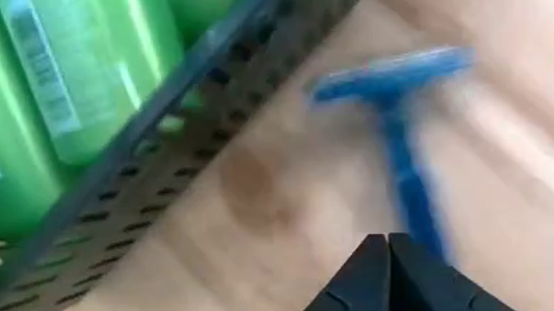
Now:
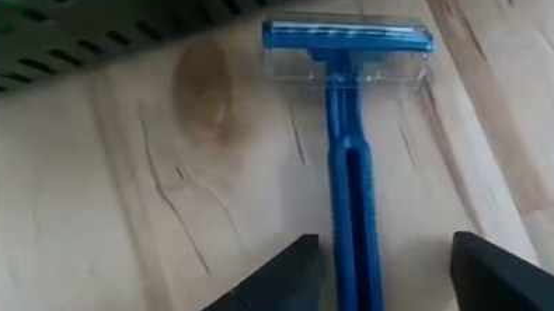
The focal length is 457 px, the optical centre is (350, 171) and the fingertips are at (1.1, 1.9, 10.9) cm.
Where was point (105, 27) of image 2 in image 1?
[154, 190]
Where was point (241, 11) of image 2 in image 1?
[250, 113]
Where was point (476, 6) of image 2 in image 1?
out of view
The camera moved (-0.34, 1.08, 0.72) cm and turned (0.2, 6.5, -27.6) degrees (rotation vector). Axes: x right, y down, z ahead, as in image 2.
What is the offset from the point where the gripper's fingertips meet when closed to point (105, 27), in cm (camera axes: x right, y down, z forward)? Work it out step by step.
Match in image 1: (154, 190)
Lens distortion: small
With the camera's turn undone = (154, 190) rotated by (-0.2, -6.5, 27.6) degrees = (105, 82)
Parallax in y = 82 - 27 = 55 px
Pixels from centre = 82 - 171 = -89 px
Depth = (focal length * move down - pixels from centre * move ahead) / parallax = (457 * 1.08 - (-89) * 0.72) / 55 = (493.56 - (-64.08)) / 55 = 557.64 / 55 = 10.1 cm
Right of the camera = (x - centre x) * depth / focal length = (105 - 350) * 10.1 / 457 = -5.4 cm
Down from the camera = (y - centre y) * depth / focal length = (27 - 171) * 10.1 / 457 = -3.2 cm
From the fingertips = (right, down, depth) - fingertips = (-5.4, -3.2, 10.1) - (1.1, 1.9, 10.9) = (-6.5, -5.1, -0.8) cm
Between the fingers? no
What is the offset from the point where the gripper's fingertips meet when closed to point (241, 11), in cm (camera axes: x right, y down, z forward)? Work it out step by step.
Match in image 1: (250, 113)
Lens distortion: small
With the camera's turn undone = (250, 113) rotated by (-0.2, -6.5, 27.6) degrees = (236, 60)
Parallax in y = 60 - 11 = 49 px
Pixels from centre = 60 - 171 = -111 px
Depth = (focal length * move down - pixels from centre * move ahead) / parallax = (457 * 1.08 - (-111) * 0.72) / 49 = (493.56 - (-79.92)) / 49 = 573.48 / 49 = 11.7 cm
Right of the camera = (x - centre x) * depth / focal length = (241 - 350) * 11.7 / 457 = -2.8 cm
Down from the camera = (y - centre y) * depth / focal length = (11 - 171) * 11.7 / 457 = -4.1 cm
From the fingertips = (right, down, depth) - fingertips = (-2.8, -4.1, 11.7) - (1.1, 1.9, 10.9) = (-3.9, -6.0, 0.8) cm
Between the fingers? no
